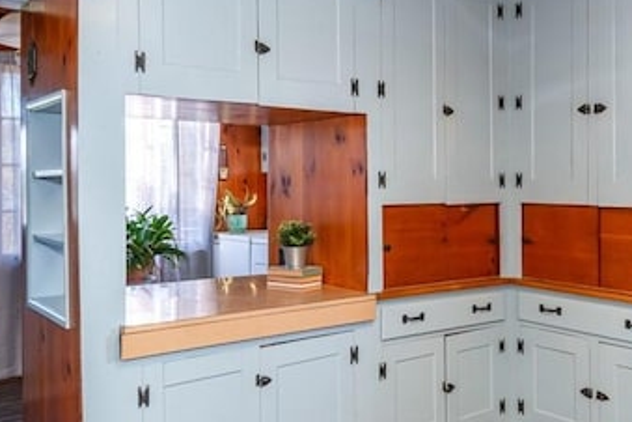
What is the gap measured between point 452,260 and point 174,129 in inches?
112

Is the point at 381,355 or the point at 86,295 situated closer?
the point at 86,295

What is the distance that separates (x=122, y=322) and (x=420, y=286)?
140cm

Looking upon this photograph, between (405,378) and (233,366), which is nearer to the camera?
(233,366)

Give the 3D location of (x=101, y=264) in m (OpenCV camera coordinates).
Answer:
(-0.72, 0.18, 2.57)

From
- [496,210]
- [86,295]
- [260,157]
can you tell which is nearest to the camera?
[86,295]

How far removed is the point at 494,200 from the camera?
3.66 metres

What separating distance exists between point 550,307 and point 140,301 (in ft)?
6.29

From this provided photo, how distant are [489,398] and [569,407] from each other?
421mm

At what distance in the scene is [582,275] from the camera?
334 cm

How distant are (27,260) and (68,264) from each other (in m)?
0.72

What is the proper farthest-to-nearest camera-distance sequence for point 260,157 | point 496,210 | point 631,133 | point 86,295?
point 260,157 > point 496,210 > point 631,133 > point 86,295

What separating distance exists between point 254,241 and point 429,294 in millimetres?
2128

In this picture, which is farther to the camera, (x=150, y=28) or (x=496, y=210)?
(x=496, y=210)

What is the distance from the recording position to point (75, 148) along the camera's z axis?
2563mm

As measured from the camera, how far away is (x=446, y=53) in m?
3.47

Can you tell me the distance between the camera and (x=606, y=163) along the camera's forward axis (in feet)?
10.4

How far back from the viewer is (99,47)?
2566 millimetres

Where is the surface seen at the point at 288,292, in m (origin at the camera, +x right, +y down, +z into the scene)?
(-0.12, 0.36, 3.26)

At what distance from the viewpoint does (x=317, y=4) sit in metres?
3.04

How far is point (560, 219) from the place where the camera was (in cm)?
345

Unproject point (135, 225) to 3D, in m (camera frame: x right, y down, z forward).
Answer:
(-0.88, 0.07, 3.73)

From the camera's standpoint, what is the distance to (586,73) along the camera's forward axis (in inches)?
129
